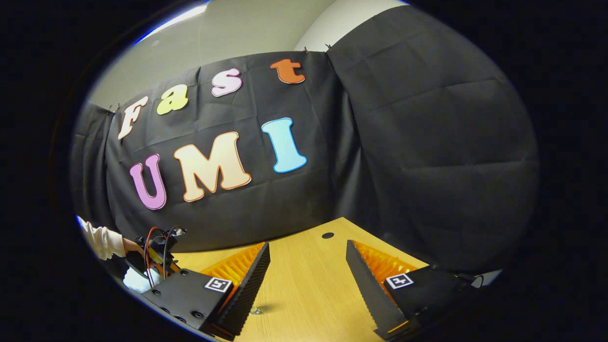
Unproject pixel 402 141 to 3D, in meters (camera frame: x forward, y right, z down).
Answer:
(0.626, 0.462, -0.161)

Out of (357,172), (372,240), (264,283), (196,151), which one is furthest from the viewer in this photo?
(357,172)

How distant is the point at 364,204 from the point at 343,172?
243 millimetres

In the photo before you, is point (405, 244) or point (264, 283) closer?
point (264, 283)

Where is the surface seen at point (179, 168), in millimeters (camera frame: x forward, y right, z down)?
(609, -630, -23)

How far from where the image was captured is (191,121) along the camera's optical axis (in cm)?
66.7

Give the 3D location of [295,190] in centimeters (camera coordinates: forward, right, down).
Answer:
(73.1, -4.0, 10.6)

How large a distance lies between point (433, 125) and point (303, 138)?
620 millimetres

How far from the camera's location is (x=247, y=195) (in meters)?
0.688

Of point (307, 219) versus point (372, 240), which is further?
point (307, 219)

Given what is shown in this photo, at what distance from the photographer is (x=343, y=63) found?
83.5 centimetres

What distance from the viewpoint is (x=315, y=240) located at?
622mm

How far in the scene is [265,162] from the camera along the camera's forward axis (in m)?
0.721

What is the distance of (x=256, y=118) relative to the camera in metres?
0.750

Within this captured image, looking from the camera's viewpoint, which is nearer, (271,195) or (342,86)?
(271,195)

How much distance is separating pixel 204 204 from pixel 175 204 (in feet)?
0.607

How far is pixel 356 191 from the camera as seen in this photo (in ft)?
2.640

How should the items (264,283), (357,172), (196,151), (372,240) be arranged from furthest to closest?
(357,172) > (196,151) > (372,240) > (264,283)

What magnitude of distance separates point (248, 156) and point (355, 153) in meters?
0.570

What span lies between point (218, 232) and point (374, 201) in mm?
873

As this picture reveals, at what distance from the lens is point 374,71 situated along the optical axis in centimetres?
64.6

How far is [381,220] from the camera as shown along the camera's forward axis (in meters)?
0.816

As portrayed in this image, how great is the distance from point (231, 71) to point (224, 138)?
576 millimetres
